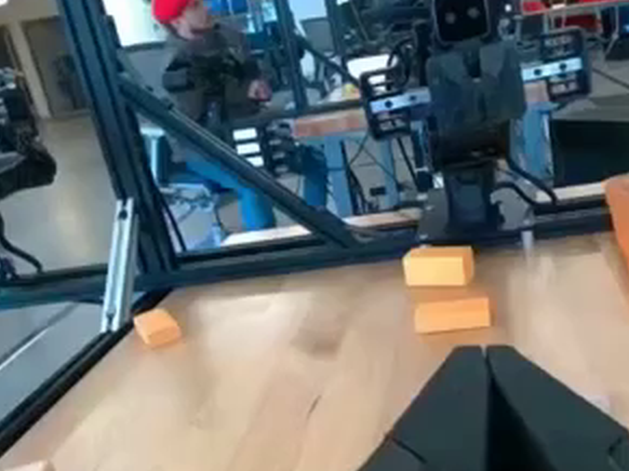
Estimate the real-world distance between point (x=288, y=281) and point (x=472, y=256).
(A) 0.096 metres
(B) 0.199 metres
B

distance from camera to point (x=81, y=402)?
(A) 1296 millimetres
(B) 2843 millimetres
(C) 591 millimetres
C

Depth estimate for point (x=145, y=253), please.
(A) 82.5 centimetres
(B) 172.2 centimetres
A

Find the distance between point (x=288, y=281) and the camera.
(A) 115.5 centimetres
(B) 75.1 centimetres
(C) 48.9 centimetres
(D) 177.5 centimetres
B

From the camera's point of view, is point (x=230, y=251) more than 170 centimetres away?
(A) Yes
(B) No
B

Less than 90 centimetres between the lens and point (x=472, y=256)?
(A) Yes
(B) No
A

